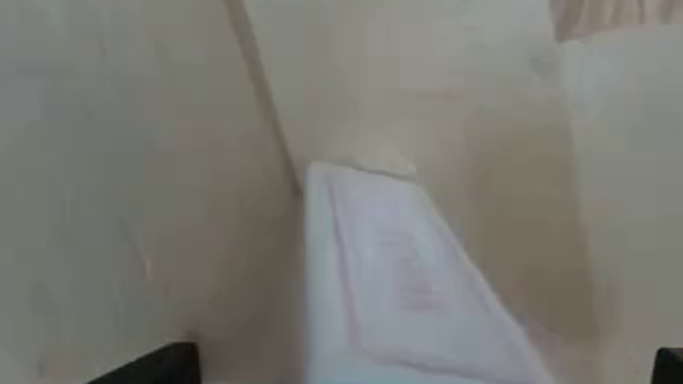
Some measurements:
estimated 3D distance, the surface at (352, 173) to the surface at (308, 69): 1.7 cm
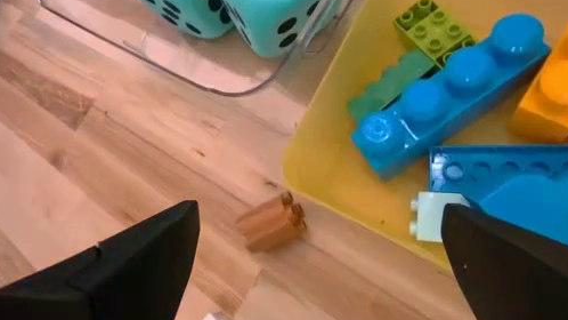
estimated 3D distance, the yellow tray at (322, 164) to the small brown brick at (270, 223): 5.7 cm
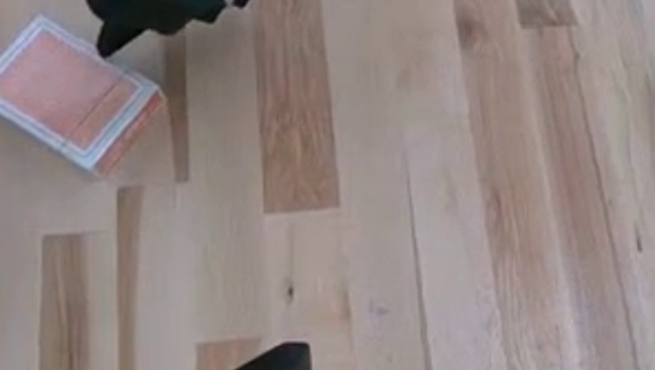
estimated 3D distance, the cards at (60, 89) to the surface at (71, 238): 9.9 cm
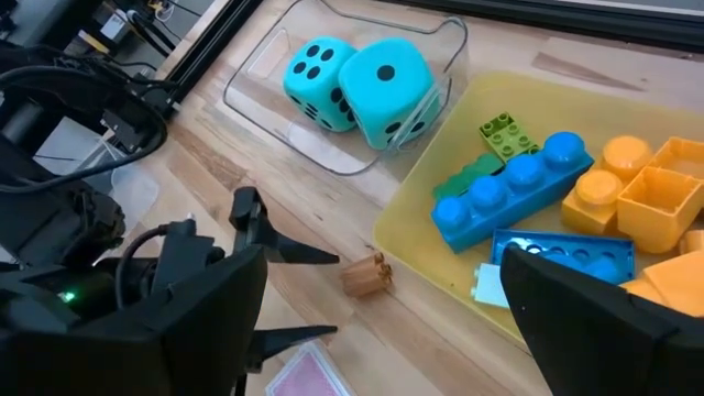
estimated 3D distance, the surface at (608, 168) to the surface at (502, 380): 17.5 cm
